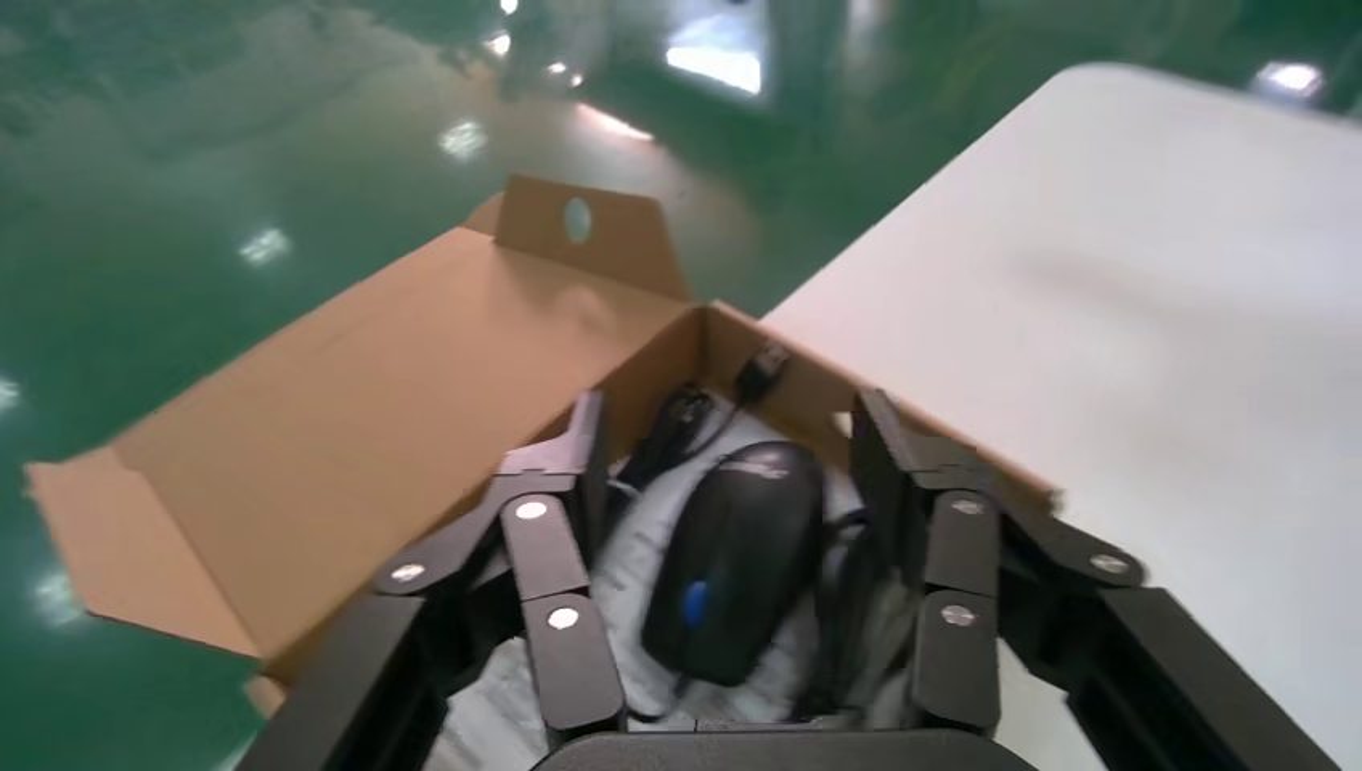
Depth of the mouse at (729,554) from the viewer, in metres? ~0.265 metres
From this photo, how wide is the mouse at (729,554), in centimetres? ~5.6 centimetres
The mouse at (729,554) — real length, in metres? ~0.101 metres
